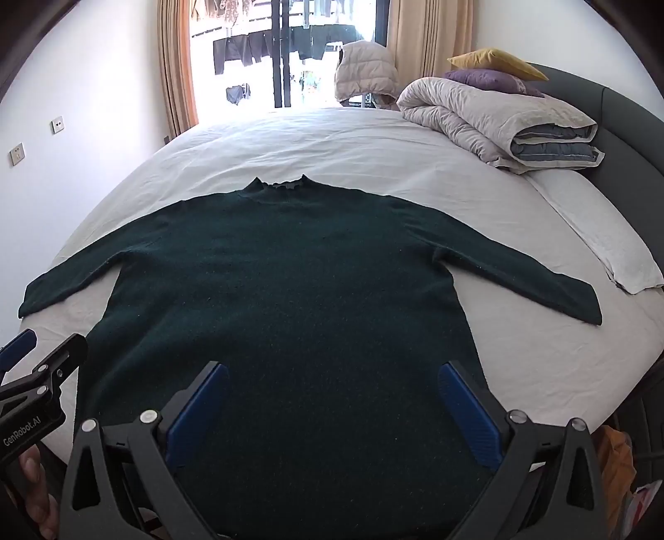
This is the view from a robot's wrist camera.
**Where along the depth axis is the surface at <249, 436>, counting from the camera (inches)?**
~7.2 in.

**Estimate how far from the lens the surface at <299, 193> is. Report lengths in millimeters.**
~452 mm.

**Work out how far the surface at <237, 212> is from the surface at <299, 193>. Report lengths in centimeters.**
~12.1 cm.

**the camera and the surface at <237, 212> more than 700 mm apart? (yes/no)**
No.

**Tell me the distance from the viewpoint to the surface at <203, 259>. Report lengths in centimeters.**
~32.4 cm.

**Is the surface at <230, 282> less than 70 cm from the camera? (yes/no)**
Yes.

